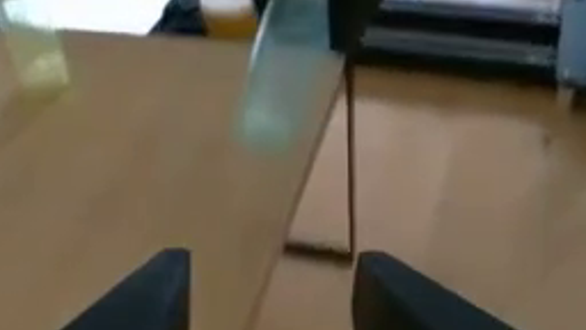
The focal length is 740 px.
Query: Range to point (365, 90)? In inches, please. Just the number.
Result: 22.6
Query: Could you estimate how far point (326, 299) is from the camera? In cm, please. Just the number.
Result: 43.1
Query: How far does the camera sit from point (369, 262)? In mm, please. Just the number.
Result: 103
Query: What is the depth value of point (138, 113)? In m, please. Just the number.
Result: 0.332
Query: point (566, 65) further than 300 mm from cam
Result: yes
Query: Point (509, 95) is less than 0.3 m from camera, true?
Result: no
